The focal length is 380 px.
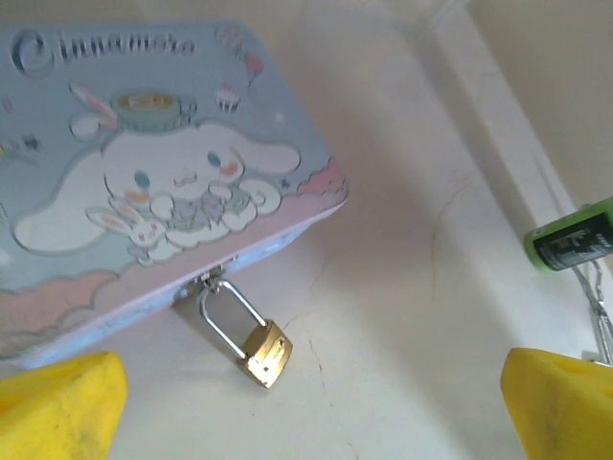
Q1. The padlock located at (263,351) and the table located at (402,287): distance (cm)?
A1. The straight-line distance between the padlock located at (263,351) and the table located at (402,287) is 13.8 cm.

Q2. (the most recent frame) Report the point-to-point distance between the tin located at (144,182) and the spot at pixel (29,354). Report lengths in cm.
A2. The distance from the tin located at (144,182) to the spot at pixel (29,354) is 7.4 cm.

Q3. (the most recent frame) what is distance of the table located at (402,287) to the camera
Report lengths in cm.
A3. The camera's distance to the table located at (402,287) comes out to 30.0 cm.

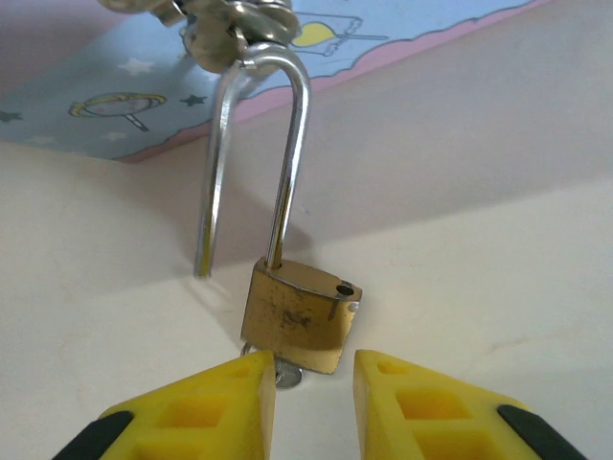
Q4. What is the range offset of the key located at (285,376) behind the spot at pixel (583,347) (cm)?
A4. Seen from the camera, the key located at (285,376) lies further off than the spot at pixel (583,347) by about 2.5 cm.

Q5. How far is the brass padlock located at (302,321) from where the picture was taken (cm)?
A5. Seen from the camera, the brass padlock located at (302,321) lies at a depth of 10.0 cm.

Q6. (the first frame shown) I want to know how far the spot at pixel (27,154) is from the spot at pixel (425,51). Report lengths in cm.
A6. Taking depth into account, the spot at pixel (27,154) and the spot at pixel (425,51) are 46.7 cm apart.

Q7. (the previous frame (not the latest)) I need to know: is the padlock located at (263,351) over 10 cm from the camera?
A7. Yes.

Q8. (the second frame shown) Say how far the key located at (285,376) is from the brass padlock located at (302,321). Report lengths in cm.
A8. The vector from the key located at (285,376) to the brass padlock located at (302,321) has a length of 2.8 cm.

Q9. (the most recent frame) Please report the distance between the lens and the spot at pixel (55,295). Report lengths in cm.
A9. The scene depth at the spot at pixel (55,295) is 16.2 cm.

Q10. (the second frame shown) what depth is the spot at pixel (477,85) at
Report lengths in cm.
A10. From where the picture was taken, the spot at pixel (477,85) is about 9.8 cm away.

